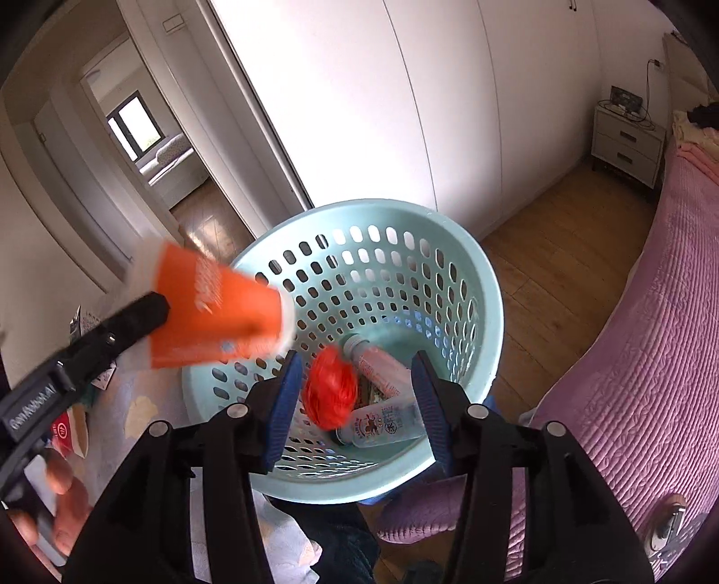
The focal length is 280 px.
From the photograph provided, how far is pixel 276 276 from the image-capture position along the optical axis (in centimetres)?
30.4

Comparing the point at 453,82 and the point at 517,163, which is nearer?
the point at 453,82

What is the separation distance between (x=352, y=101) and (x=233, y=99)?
0.463 meters

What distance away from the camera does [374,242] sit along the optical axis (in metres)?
0.293

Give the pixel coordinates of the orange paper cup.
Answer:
[216,309]

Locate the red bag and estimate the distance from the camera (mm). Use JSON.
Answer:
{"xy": [331, 395], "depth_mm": 295}

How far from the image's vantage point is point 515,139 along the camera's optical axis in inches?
32.11

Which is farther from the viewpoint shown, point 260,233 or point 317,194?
point 260,233

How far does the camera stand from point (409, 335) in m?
0.390

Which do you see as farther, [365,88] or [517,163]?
[517,163]

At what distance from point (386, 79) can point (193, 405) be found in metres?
0.679

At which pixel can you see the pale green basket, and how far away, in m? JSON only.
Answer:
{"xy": [488, 309], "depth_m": 0.157}

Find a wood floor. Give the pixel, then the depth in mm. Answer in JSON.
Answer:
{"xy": [553, 278], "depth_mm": 877}

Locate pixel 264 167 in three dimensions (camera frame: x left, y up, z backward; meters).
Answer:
(0.386, 0.512, -1.014)

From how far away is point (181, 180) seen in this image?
2853 mm

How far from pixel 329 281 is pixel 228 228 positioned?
2023 millimetres

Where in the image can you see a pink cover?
(647, 351)

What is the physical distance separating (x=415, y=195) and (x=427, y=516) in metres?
0.750

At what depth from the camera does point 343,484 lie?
11.9cm

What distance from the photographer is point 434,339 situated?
13.80 inches

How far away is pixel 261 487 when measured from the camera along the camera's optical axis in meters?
0.128

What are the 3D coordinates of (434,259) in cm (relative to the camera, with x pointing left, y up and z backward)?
(-7.0, 3.0, -24.9)
